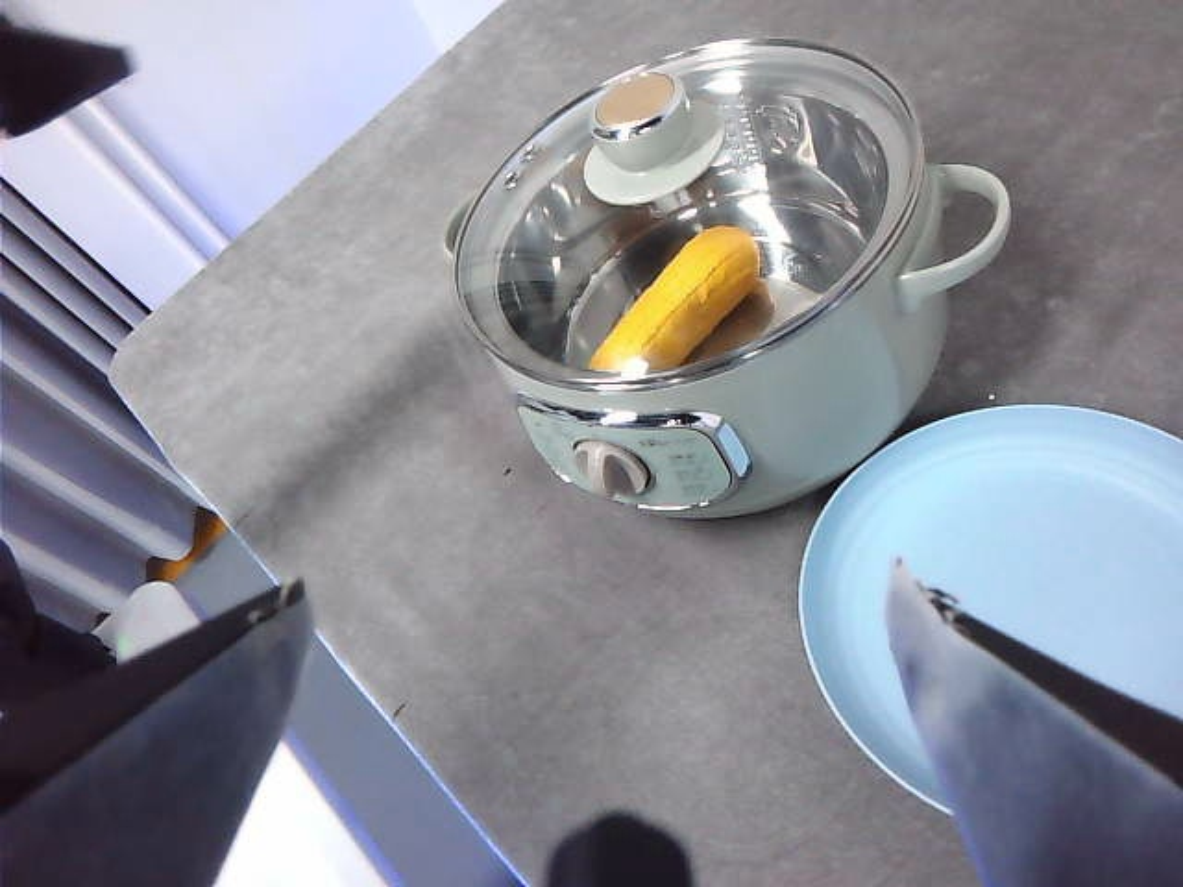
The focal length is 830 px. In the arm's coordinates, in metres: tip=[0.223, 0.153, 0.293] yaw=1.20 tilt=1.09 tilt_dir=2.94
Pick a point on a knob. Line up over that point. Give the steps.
Knob: at (651, 128)
Where the gripper would land: below the picture
Gap right in the picture ≈ -0.006 m
Gap up in the picture ≈ 0.283 m
Picture right, in the arm's axes = (cos(yaw), sin(yaw)) = (cos(1.20), sin(1.20)) = (0.362, 0.932)
Picture up, in the arm's axes = (-sin(yaw), cos(yaw)) = (-0.932, 0.362)
Move = gap right * picture right + gap up * picture up = -0.006 * (0.362, 0.932) + 0.283 * (-0.932, 0.362) = (-0.266, 0.097) m
Goal = tip + move = (0.223, 0.153) + (-0.266, 0.097) = (-0.043, 0.250) m
Length of the move = sqrt((-0.266)^2 + 0.097^2) = 0.283 m
Lined up already (within 0.02 m)? 0.283 >= 0.02, so no
